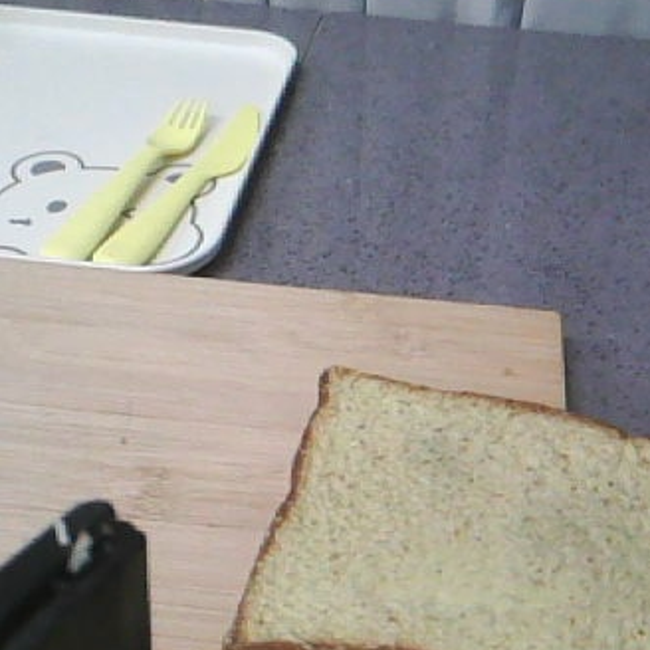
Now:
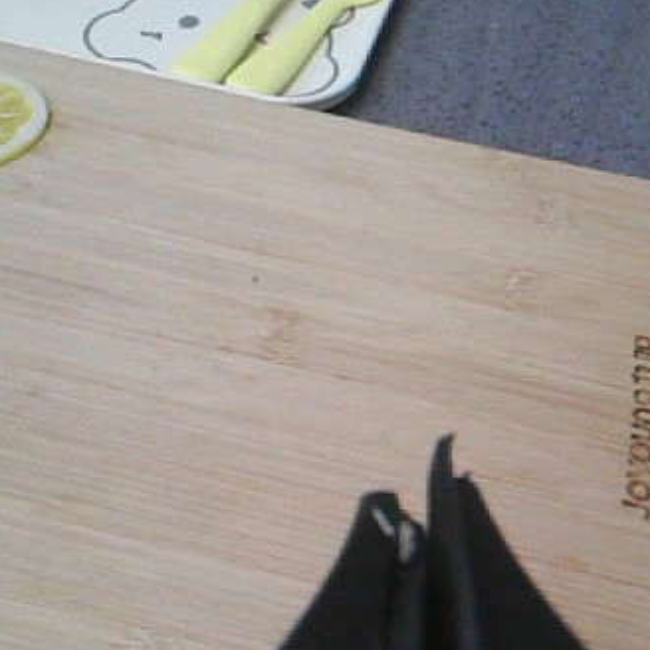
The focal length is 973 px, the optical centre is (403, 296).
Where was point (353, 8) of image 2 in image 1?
[215, 179]
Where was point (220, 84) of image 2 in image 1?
[87, 260]
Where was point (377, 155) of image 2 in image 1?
[240, 310]
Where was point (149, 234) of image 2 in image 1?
[18, 410]
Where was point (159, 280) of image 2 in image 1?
[29, 453]
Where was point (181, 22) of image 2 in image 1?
[49, 207]
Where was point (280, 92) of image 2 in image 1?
[146, 261]
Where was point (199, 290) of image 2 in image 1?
[68, 458]
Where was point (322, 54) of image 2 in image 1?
[186, 223]
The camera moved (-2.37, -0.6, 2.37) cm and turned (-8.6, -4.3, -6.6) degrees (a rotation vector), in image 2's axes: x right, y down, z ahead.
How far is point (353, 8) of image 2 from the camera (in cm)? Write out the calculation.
In image 1: (215, 179)
Lens distortion: small
With the camera's turn undone = (215, 179) rotated by (8.6, 4.3, 6.6) degrees = (309, 12)
Parallax in x = 309 − 353 = -44 px
Pixels from centre = 309 − 403 = -94 px
Depth = (focal length × move right − pixels from centre × move ahead) / parallax = (973 × (-2.37) − (-94) × 2.37) / (-44) = (-2306.01 − (-222.78)) / (-44) = -2083.23 / (-44) = 47.3 cm
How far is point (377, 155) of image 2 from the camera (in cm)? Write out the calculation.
In image 1: (240, 310)
Lens distortion: small
With the camera's turn undone = (240, 310) rotated by (8.6, 4.3, 6.6) degrees = (321, 149)
Parallax in x = 321 − 377 = -56 px
Pixels from centre = 321 − 403 = -82 px
Depth = (focal length × move right − pixels from centre × move ahead) / parallax = (973 × (-2.37) − (-82) × 2.37) / (-56) = (-2306.01 − (-194.34)) / (-56) = -2111.67 / (-56) = 37.7 cm
